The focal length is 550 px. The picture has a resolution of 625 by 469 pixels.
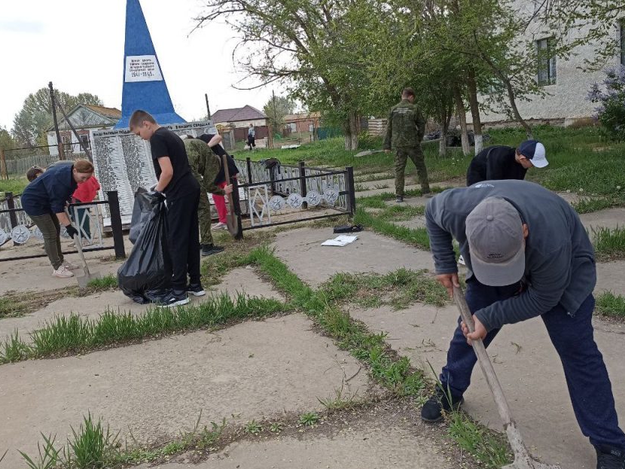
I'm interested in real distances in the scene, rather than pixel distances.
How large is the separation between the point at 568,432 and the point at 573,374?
0.42m

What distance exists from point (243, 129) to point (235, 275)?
161 ft

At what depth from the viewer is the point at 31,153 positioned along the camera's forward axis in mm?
33174

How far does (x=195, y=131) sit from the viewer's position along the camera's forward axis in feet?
32.4

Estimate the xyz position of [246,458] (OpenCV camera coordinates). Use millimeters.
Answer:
(-299, 1009, 2517)

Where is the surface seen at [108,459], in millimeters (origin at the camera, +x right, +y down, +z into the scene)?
(-930, 1022, 2515)

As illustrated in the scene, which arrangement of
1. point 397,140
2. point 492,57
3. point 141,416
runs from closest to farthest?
point 141,416 < point 397,140 < point 492,57

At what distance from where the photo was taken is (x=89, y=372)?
3571 millimetres

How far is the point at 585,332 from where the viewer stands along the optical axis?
2.25 meters

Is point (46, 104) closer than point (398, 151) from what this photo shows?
No

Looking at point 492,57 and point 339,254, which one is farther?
point 492,57

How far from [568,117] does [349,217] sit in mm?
14129

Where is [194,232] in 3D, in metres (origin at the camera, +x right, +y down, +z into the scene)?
(-1.04, -0.02, 4.85)

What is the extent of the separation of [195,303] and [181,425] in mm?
2047

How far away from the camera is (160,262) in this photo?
4.77 m

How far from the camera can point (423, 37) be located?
10.2 m

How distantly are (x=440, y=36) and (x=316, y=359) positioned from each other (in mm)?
8583

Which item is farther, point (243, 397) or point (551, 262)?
point (243, 397)

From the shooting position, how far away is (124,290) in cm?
492

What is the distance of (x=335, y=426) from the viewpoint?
2.75 m

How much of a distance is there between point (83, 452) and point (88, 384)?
0.99 meters

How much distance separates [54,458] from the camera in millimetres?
2508

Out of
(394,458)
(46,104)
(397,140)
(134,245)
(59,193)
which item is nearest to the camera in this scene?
(394,458)
